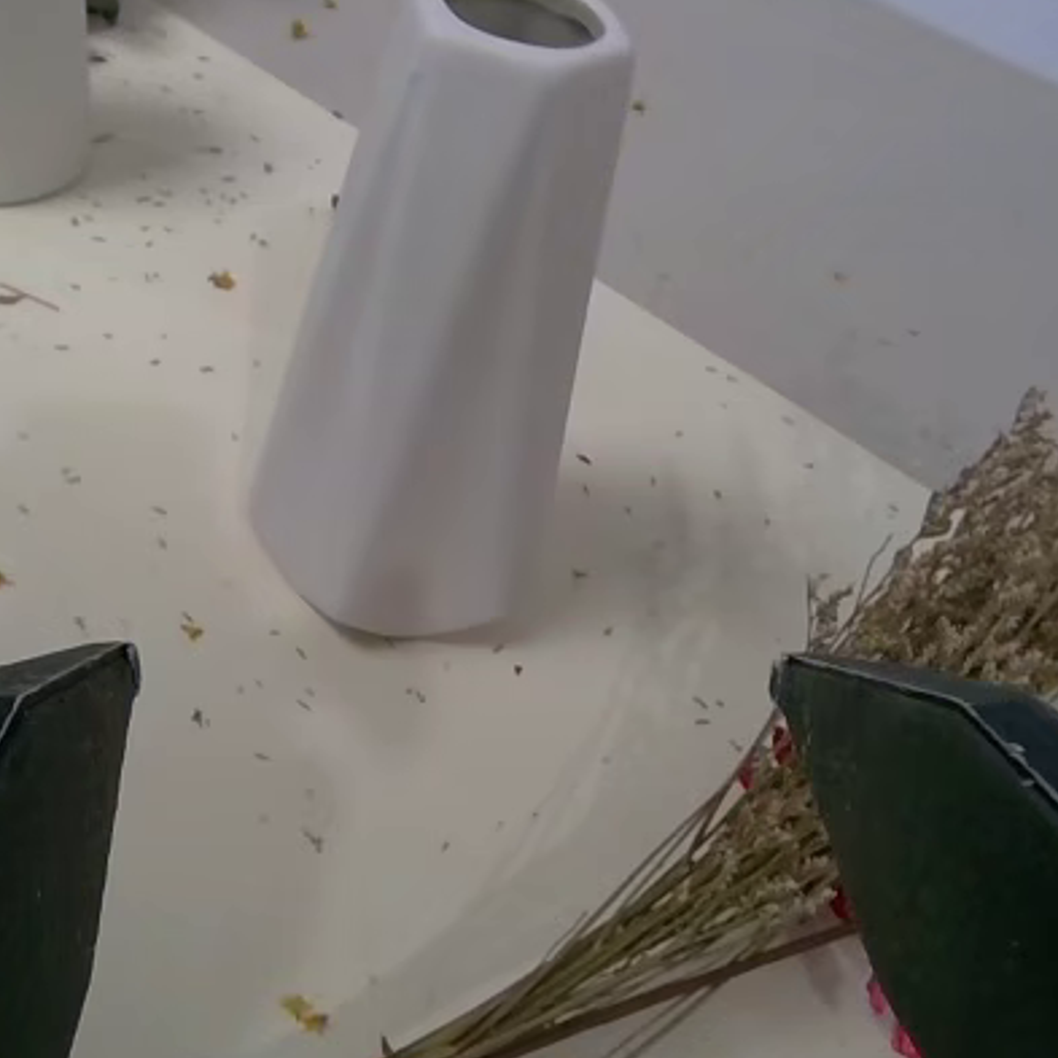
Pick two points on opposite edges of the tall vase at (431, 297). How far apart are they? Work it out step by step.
Actual span ~ 5.6 cm
Edge pixels: (320, 270), (581, 335)
Span in the image = sqrt((581 - 320)**2 + (335 - 270)**2) = 269 px
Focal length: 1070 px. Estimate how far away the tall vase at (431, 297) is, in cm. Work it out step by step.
Depth = focal length * actual span / span in the image = 1070 * 5.6 / 269 = 22.3 cm
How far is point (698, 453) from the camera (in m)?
0.34
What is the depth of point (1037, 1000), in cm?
6.9
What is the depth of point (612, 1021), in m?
0.22
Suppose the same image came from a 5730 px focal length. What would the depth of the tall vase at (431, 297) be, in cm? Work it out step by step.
Depth = focal length * actual span / span in the image = 5730 * 5.6 / 269 = 119.3 cm
